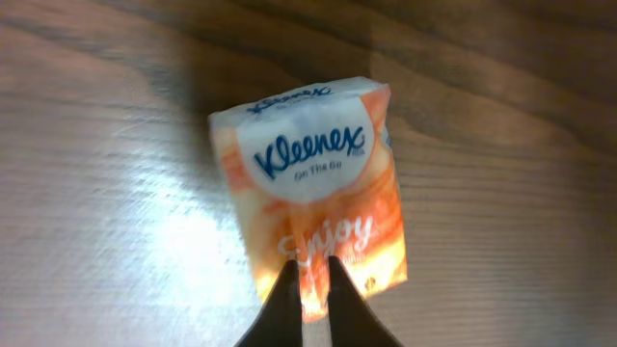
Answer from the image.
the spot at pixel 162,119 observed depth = 0.10 meters.
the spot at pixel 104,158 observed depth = 0.10 meters.
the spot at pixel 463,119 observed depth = 0.13 meters.
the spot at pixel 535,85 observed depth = 0.13 meters.
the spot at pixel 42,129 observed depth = 0.10 meters.
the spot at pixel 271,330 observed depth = 0.06 meters.
